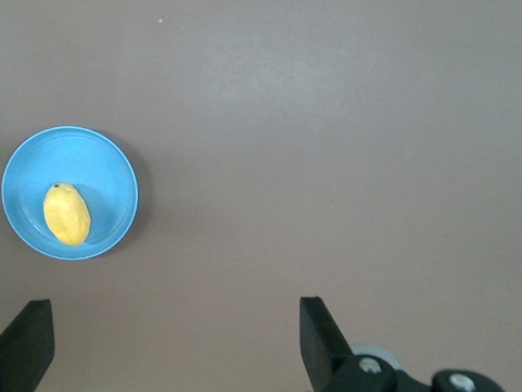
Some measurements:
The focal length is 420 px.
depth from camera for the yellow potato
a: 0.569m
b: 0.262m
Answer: a
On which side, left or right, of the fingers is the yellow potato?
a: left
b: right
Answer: a
